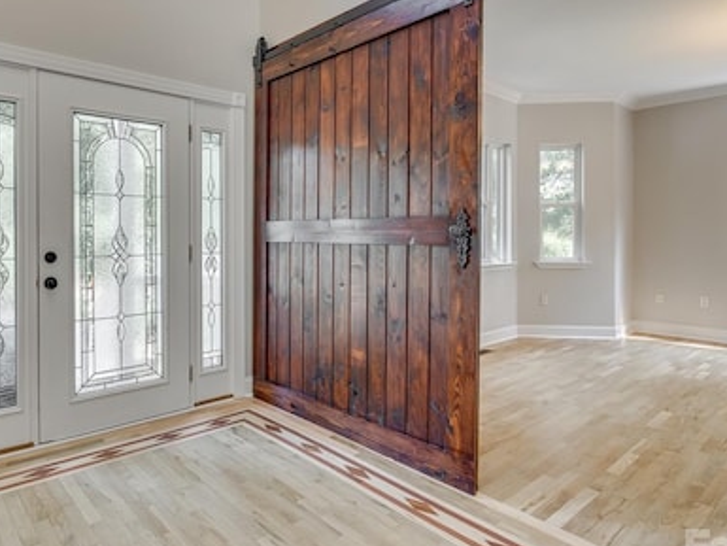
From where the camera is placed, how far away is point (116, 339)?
288 centimetres

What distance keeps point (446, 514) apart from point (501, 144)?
4.49 meters

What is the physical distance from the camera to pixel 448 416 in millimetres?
2544

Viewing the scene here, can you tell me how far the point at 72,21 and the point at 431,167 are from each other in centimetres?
207

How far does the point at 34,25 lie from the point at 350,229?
78.6 inches

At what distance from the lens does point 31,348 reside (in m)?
2.50

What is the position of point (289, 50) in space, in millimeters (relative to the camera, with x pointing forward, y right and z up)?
(3237, -483, 1442)

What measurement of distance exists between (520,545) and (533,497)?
0.41m

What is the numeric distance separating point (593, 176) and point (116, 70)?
5.21m

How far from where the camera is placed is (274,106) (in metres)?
3.39

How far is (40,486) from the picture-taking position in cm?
222

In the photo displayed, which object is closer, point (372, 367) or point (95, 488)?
point (95, 488)

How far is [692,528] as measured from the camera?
238 cm

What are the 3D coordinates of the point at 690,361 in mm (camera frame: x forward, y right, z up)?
(5394, 2891, -773)

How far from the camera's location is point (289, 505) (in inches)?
89.5

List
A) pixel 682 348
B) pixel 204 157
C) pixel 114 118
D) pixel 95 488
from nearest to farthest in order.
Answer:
pixel 95 488 < pixel 114 118 < pixel 204 157 < pixel 682 348

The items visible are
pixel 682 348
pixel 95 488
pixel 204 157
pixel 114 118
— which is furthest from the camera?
pixel 682 348

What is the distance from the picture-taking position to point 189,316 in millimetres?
3230

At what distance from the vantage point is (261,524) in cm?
211

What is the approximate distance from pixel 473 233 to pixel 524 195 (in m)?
4.02

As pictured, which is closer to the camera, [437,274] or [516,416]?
[437,274]

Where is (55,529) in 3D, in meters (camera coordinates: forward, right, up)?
(1.93, -1.20, -1.00)

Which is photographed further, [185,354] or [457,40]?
[185,354]
